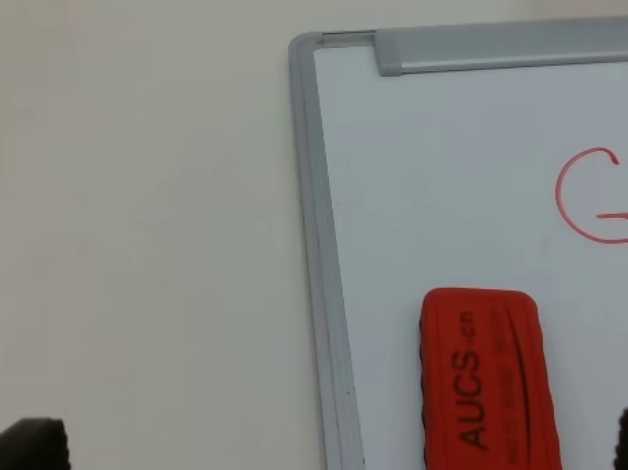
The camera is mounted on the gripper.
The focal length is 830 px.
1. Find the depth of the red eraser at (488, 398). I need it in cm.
Roughly 37.4 cm from the viewpoint.
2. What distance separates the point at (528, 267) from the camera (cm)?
45.6 cm, roughly.
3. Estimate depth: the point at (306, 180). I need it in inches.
It's 19.7 in away.
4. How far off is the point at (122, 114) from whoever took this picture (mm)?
541 mm.
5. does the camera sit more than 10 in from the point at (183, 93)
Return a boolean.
true
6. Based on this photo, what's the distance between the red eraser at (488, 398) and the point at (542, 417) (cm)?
Best guess: 2.4 cm.
